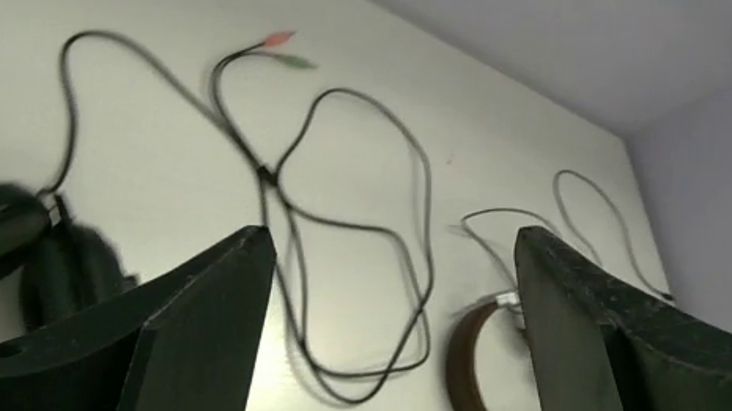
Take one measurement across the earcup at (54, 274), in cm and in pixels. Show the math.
True span ≈ 5.6 cm
Endpoints: (20, 290), (114, 249)
Span in the image = √((114 - 20)² + (290 - 249)²) = 103 px
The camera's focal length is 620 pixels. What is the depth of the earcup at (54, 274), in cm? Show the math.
Distance = focal length × true span / span in the image = 620 × 5.6 / 103 = 33.7 cm
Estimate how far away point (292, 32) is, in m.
0.61
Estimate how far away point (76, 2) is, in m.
0.46
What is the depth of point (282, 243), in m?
0.49
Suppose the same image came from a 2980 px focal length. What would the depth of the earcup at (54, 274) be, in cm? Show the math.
Distance = focal length × true span / span in the image = 2980 × 5.6 / 103 = 162.0 cm
